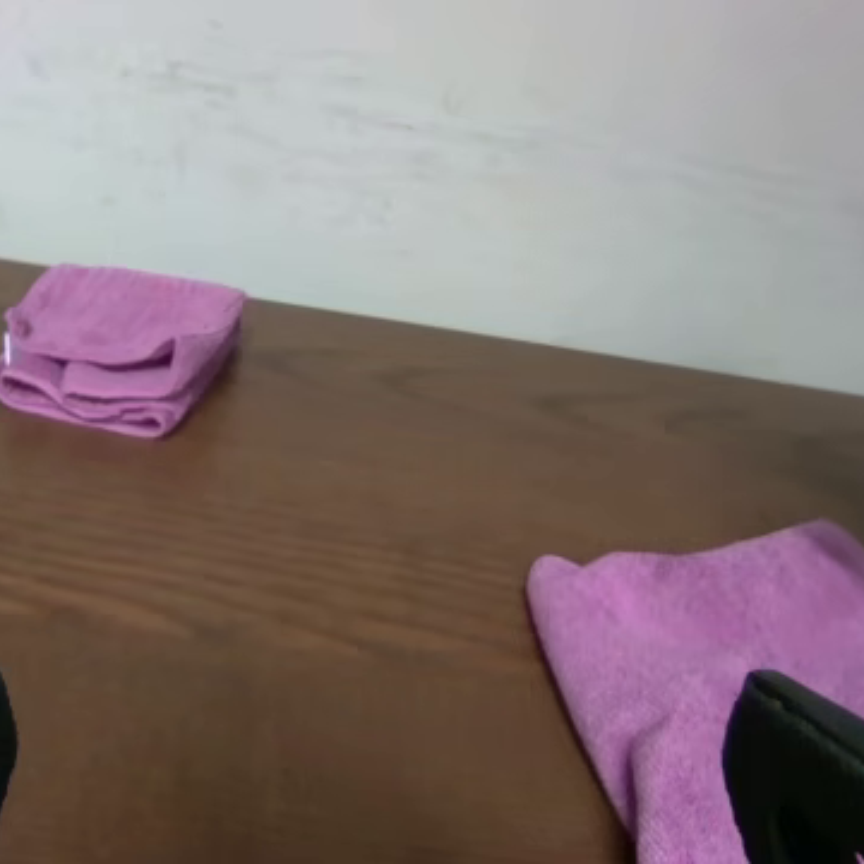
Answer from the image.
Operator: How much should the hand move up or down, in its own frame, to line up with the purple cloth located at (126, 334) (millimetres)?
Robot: Down 75 millimetres.
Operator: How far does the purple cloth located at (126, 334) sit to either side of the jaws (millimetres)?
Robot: Left 138 millimetres.
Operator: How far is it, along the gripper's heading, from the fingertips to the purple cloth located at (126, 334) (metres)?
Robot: Roughly 0.359 metres.
